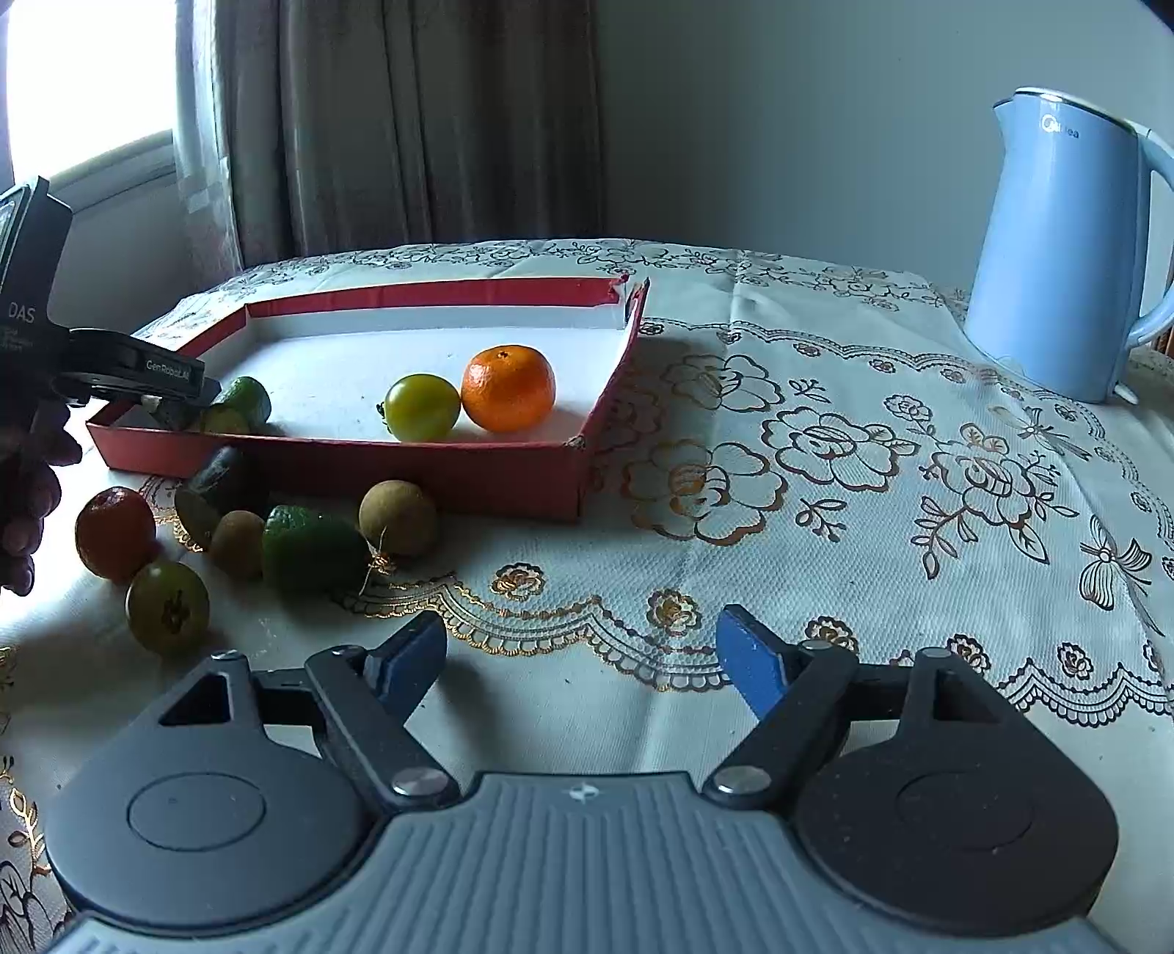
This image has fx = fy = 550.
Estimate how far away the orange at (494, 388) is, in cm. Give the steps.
Physical size ≈ 4.2 cm
Endpoints: (461, 388), (555, 388)
Size in pixels = 555 - 461 = 94 px
Distance from the camera = focal length * physical size / size in pixels = 550 * 4.2 / 94 = 24.6 cm
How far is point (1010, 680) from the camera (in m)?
0.133
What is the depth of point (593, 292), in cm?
33.4
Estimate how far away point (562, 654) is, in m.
0.160
